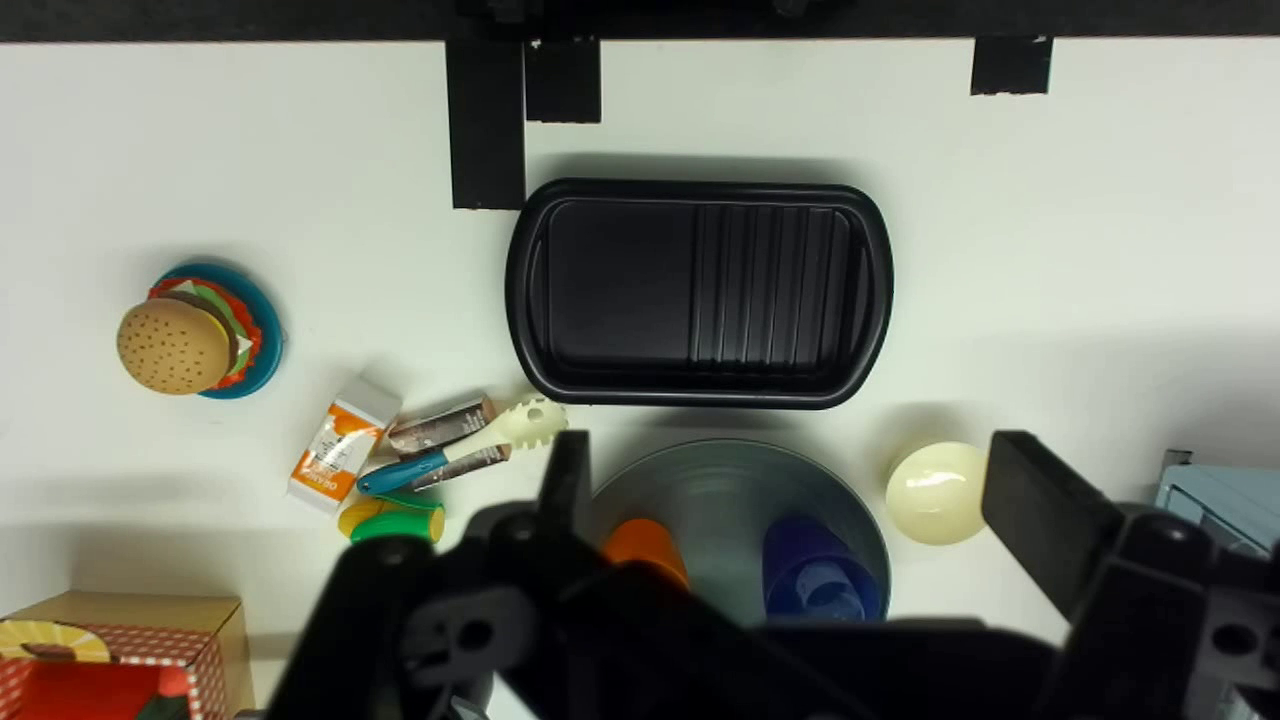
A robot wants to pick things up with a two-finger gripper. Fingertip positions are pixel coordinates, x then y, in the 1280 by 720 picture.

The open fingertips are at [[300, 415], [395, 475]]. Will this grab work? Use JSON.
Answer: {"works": true}

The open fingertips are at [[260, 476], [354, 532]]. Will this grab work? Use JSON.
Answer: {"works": false, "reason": "slips"}

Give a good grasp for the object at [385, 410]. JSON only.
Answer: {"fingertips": [[308, 426], [383, 467]]}

